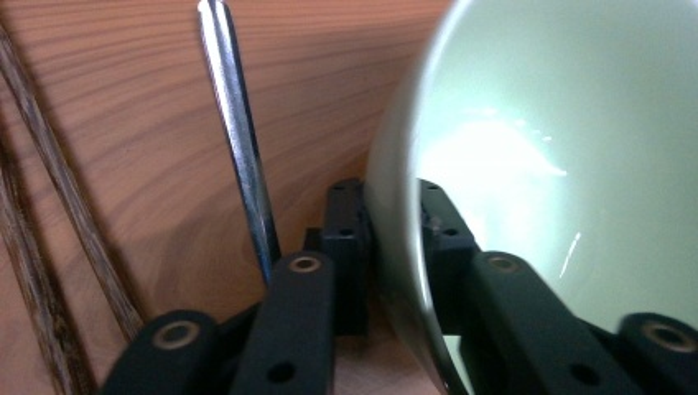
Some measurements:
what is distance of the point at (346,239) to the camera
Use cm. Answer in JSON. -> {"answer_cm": 7.6}
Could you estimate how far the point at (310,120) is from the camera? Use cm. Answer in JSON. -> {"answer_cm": 12.2}
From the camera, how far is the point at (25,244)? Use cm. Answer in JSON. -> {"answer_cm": 9.0}
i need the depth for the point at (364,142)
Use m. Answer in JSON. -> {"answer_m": 0.127}
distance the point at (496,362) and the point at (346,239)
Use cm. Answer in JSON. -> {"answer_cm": 3.6}
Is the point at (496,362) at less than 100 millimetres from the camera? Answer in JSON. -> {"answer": true}
